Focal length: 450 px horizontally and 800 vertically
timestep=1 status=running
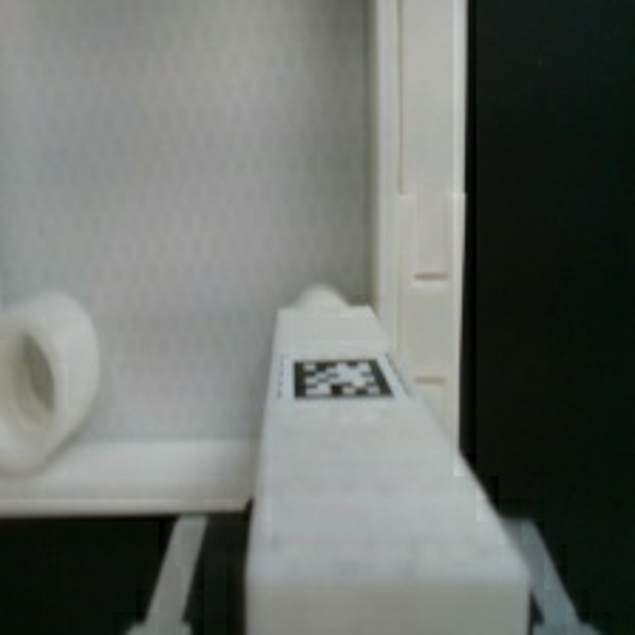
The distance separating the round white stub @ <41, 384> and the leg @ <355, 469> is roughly 5.9 inches.
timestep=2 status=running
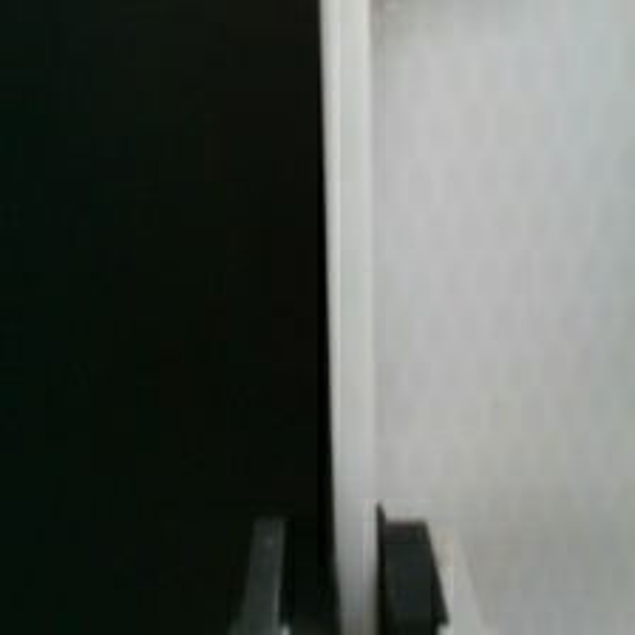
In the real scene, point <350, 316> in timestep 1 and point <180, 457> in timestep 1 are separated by 2.9 inches, point to point.
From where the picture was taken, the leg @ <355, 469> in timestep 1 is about 2.8 inches away.
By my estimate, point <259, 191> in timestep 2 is 3.7 inches from the camera.
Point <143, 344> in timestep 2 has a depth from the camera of 3.8 inches.
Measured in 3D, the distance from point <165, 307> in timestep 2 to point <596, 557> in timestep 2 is 4.1 inches.
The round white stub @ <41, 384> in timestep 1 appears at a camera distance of 6.7 inches.
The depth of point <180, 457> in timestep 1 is 6.7 inches.
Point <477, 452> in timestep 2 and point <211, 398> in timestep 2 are 2.5 inches apart.
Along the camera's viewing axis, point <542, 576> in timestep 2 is 4.3 inches out.
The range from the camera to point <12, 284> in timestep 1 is 6.7 inches.
